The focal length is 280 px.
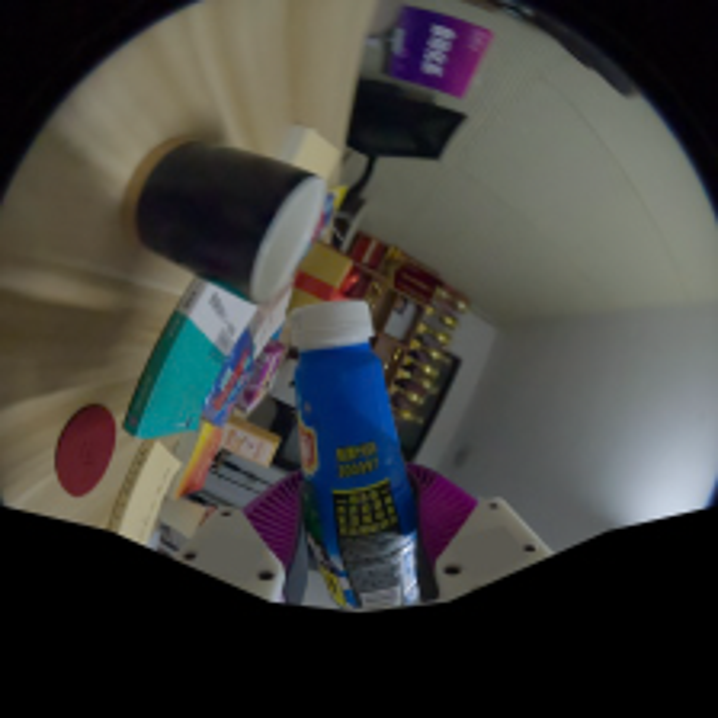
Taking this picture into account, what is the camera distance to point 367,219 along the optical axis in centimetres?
275.9

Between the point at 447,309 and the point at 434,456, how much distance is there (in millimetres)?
2052

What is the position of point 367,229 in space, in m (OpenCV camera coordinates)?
(0.072, -1.476, 2.991)

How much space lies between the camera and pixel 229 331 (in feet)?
1.192

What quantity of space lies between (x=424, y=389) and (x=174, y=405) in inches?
128.66

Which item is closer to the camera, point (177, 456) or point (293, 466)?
point (177, 456)

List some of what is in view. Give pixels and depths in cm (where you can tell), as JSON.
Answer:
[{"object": "blue plastic bottle", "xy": [347, 443]}, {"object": "black cup", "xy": [235, 209], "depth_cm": 10.7}, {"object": "light wooden table", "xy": [78, 213]}, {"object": "white cap", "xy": [331, 322]}, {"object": "purple label", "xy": [427, 65]}]

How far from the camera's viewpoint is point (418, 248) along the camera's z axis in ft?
9.444

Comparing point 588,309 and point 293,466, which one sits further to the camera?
point 293,466

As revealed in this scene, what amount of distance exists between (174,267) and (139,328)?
6.0cm

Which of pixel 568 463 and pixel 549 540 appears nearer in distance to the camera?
pixel 549 540

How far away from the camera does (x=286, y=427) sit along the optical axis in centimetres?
346.2

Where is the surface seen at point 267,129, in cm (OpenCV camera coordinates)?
(-8.6, -20.9, 18.0)

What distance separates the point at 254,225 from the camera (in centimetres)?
10.9

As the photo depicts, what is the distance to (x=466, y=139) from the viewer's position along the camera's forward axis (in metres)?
1.178

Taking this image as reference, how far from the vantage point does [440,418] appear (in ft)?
12.131

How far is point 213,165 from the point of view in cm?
10.5

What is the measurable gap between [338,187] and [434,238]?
2.240 metres
